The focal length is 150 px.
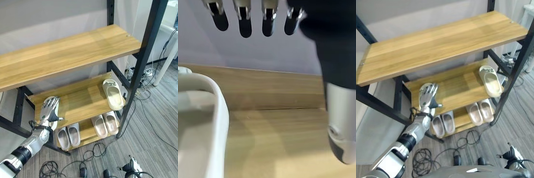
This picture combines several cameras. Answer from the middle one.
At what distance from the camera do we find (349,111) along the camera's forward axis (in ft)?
0.23

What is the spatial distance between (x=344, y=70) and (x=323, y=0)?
0.090 feet

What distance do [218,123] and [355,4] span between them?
0.11m

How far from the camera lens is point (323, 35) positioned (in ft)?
0.19

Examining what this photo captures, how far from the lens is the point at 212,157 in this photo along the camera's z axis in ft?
0.32

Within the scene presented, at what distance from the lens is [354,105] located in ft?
0.22

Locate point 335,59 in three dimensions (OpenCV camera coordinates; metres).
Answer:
(0.027, -0.012, 0.061)

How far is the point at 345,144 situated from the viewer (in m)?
0.08

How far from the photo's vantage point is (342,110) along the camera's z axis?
7.1cm

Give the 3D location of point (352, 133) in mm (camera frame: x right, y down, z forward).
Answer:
(42, 22, 76)

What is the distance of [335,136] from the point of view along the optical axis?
82 millimetres

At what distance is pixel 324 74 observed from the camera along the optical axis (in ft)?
0.23

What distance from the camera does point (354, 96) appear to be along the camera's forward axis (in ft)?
0.21

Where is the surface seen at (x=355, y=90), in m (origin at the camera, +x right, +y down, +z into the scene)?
(0.036, 0.001, 0.063)
